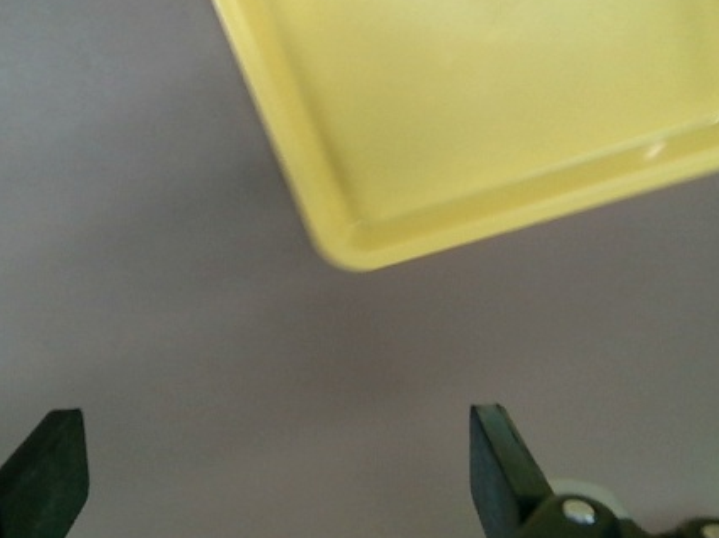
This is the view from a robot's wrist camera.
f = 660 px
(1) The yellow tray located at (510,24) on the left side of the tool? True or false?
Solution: false
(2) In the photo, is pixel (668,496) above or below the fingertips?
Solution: In the photo, pixel (668,496) is below the fingertips.
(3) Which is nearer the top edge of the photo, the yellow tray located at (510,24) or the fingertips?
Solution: The yellow tray located at (510,24) is closer to the top edge than the fingertips.
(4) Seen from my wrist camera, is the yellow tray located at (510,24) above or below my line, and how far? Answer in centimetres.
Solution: Moving 13.2 cm up aligns it.
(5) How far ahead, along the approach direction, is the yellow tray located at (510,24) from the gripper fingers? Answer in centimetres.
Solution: Around 29.8 cm forward.
